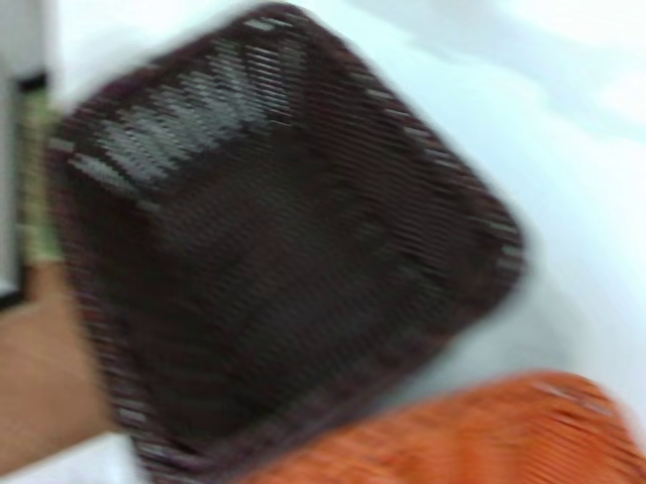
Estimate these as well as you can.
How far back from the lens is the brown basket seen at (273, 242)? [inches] approx. 16.5 in
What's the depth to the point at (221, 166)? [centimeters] approx. 46.2 cm
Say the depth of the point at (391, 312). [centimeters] approx. 37.2 cm
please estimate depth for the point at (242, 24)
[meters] approx. 0.414 m
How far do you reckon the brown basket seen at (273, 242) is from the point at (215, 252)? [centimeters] approx. 4.1 cm
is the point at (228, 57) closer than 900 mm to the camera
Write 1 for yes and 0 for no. 1
